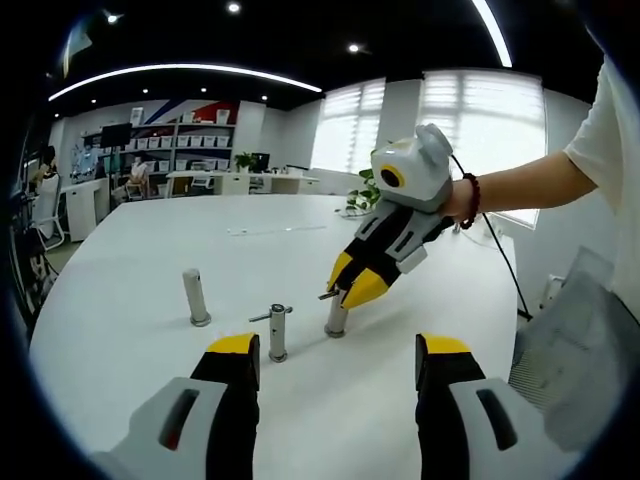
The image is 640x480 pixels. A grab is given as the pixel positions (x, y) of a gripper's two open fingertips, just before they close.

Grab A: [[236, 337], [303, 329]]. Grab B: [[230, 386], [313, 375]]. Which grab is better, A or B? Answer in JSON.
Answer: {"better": "A", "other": "misses"}

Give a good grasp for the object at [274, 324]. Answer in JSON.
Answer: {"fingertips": [[225, 334], [315, 332]]}

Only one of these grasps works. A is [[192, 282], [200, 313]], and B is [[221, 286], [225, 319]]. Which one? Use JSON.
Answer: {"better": "A", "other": "misses"}

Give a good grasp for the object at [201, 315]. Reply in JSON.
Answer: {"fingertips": [[177, 302], [213, 292]]}

